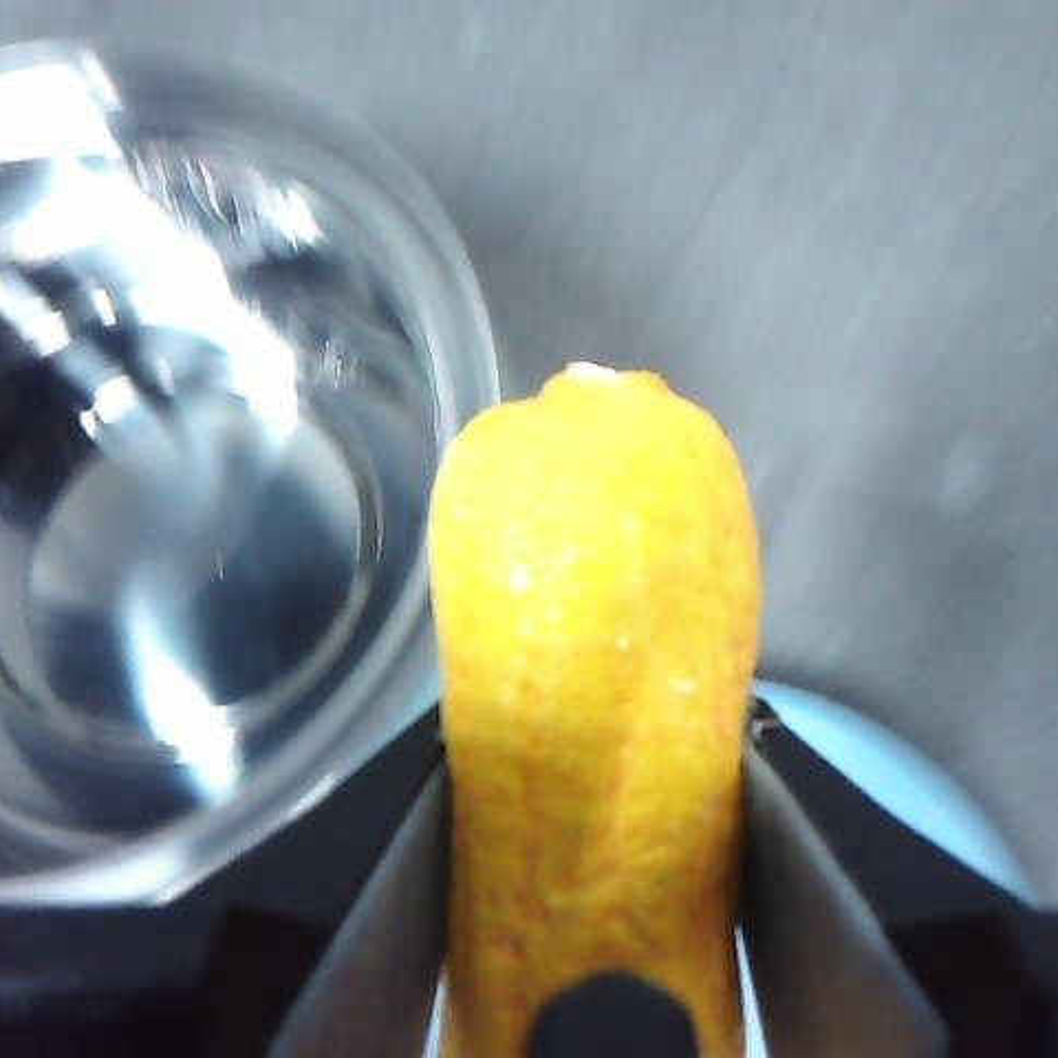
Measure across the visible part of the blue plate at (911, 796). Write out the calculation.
Real size ~ 10.3 cm
Edges: (781, 683), (1027, 880)
Size in pixels = sqrt((1027 - 781)**2 + (880 - 683)**2) = 315 px
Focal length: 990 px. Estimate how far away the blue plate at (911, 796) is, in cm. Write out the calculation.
Distance from the camera = focal length * real size / size in pixels = 990 * 10.3 / 315 = 32.4 cm
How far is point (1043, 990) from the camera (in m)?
0.058
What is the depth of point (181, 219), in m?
0.298
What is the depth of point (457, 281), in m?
0.250
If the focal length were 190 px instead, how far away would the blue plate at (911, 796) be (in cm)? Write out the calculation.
Distance from the camera = focal length * real size / size in pixels = 190 * 10.3 / 315 = 6.2 cm
